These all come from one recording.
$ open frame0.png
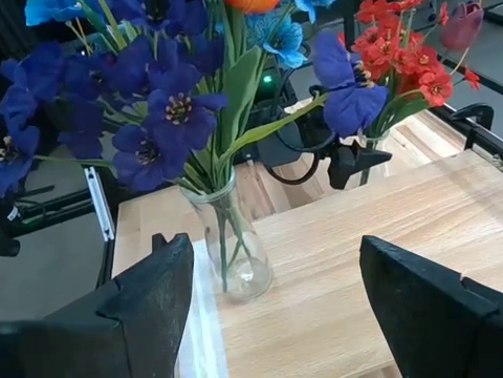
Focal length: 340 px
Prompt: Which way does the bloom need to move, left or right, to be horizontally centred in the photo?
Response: Right

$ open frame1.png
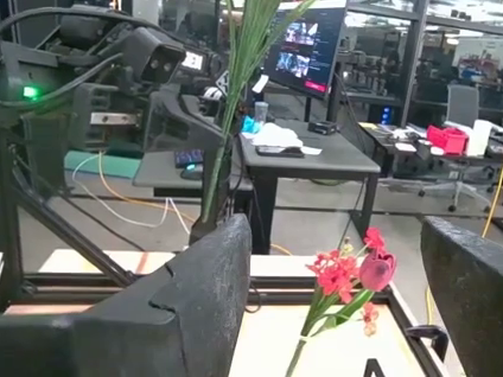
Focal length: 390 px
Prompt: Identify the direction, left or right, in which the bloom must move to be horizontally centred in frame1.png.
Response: Left

